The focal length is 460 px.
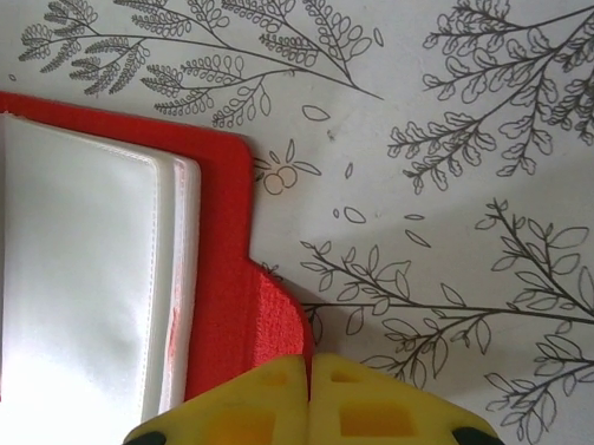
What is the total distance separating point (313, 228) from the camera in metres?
0.104

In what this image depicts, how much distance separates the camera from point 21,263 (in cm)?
14.0

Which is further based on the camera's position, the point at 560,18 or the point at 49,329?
the point at 49,329

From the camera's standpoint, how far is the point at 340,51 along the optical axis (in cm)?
9.5

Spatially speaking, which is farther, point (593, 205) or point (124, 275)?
point (124, 275)

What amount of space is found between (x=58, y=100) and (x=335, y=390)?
11.3 centimetres

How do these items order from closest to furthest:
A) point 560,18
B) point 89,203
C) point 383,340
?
point 560,18 → point 383,340 → point 89,203

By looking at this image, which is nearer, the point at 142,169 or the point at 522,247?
the point at 522,247

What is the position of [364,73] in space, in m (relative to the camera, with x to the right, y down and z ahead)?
(0.014, -0.031, 0.093)

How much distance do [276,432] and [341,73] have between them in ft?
0.225

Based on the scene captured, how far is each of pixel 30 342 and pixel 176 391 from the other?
5.5cm

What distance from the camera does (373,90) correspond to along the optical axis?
0.305 feet

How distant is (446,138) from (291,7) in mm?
44

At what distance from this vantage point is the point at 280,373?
0.083 m

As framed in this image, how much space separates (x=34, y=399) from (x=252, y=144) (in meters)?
0.114

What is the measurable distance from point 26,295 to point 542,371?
0.461 feet

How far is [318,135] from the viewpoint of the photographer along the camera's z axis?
0.328 ft

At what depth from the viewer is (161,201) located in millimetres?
109

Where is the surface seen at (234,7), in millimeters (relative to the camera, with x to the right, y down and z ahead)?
(-14, -49, 103)

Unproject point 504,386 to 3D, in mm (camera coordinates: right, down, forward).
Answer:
(41, 32, 92)

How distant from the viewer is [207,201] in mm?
113

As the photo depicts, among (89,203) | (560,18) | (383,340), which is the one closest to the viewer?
(560,18)

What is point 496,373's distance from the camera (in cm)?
9.2
